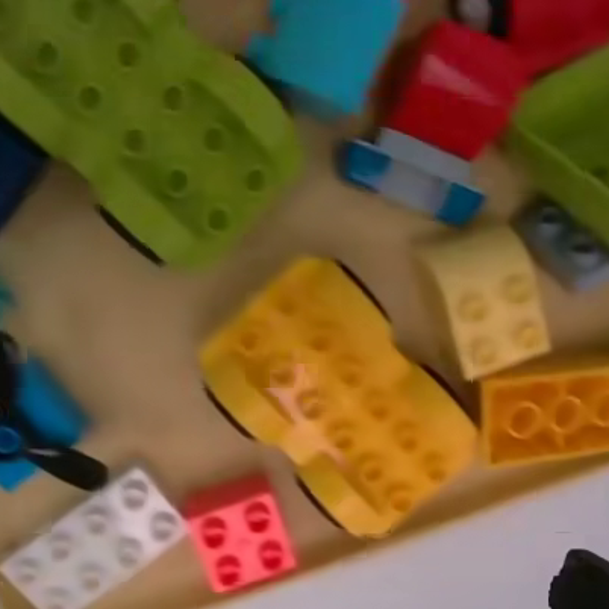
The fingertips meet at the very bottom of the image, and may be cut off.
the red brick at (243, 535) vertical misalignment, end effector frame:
down: 7.2 centimeters
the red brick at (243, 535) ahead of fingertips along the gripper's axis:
9.2 centimeters
